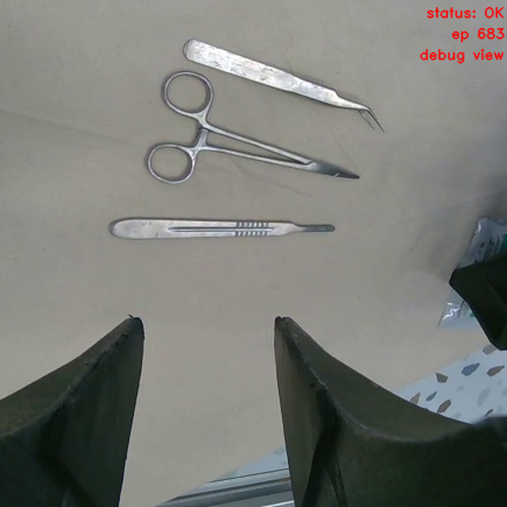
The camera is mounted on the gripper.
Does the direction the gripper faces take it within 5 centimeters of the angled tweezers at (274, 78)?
yep

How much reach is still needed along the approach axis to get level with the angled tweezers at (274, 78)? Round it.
about 14 centimeters

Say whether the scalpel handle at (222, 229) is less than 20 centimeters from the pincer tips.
yep

